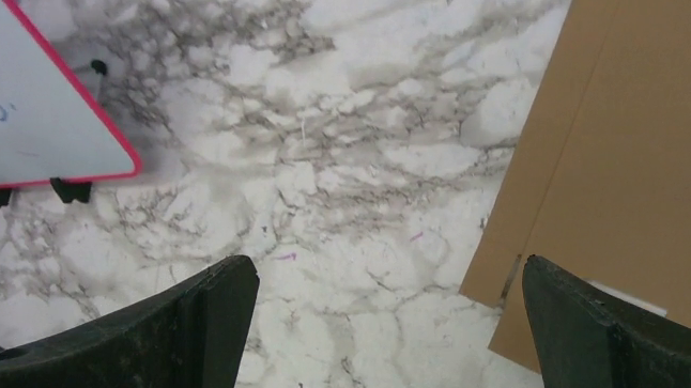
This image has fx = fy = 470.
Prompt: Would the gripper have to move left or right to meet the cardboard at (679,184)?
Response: right

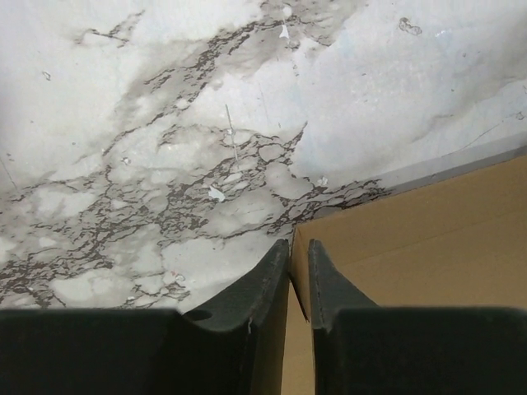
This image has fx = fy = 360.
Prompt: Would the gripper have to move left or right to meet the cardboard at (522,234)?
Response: right

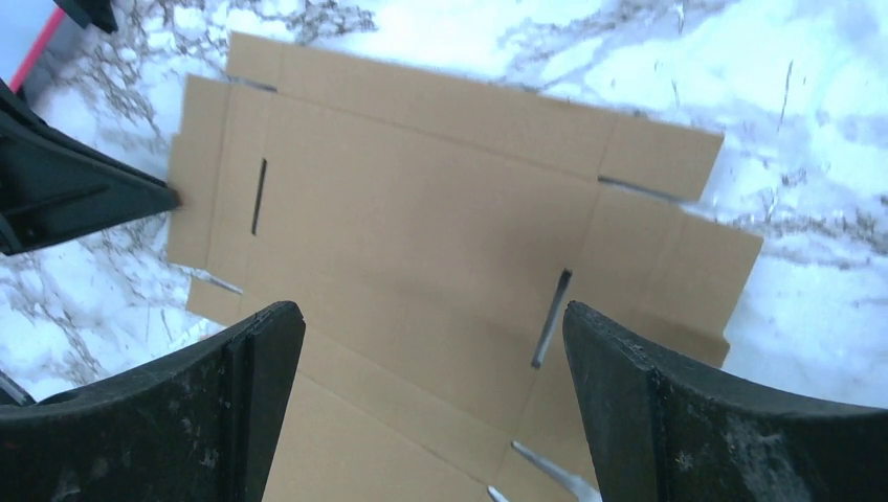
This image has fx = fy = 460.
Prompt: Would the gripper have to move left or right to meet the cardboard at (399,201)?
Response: left

